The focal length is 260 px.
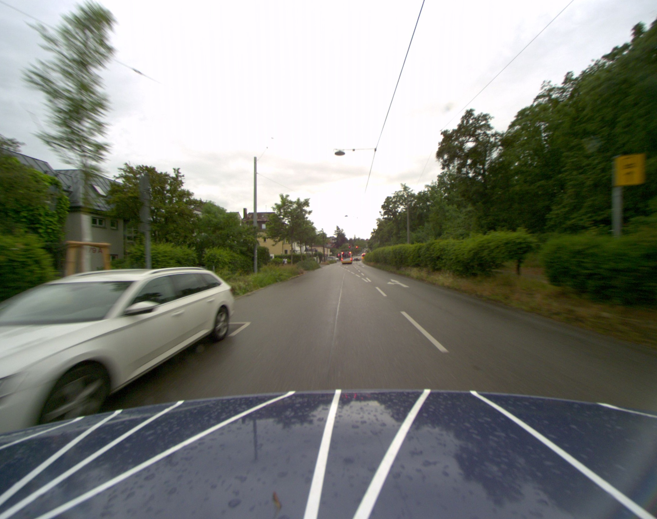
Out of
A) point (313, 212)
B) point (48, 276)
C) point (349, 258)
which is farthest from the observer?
point (349, 258)

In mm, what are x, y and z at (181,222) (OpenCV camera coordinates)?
(-11254, -2854, 20707)

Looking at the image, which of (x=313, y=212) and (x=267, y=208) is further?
(x=267, y=208)

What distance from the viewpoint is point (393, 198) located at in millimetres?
53737

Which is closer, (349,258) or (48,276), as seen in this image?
(48,276)

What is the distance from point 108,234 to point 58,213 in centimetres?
456

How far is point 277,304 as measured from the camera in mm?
9646

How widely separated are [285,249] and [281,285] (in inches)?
1831

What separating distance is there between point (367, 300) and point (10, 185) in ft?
56.5

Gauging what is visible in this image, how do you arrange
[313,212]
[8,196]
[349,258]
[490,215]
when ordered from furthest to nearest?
[349,258], [313,212], [490,215], [8,196]

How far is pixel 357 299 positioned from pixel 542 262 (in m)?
5.91

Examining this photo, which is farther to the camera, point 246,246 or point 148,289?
point 246,246

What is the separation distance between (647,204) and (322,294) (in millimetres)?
15130

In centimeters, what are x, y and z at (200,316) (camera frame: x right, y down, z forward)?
(-216, 96, 457)

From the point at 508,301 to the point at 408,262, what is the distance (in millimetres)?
13810

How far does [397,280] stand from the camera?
18.4 metres

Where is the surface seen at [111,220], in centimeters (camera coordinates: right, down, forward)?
(-1792, -323, 2251)

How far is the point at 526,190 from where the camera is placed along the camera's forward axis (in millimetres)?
16560

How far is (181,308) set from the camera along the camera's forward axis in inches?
168

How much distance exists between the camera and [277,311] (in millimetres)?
8476

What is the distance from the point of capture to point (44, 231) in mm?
16784

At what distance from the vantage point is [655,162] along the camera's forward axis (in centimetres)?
976

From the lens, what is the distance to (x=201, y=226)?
2216 centimetres
